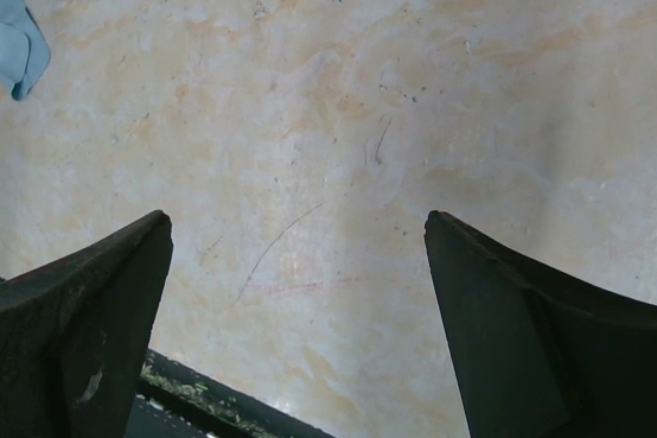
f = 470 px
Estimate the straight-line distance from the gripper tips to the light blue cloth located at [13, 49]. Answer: The light blue cloth located at [13, 49] is 42.9 cm away.
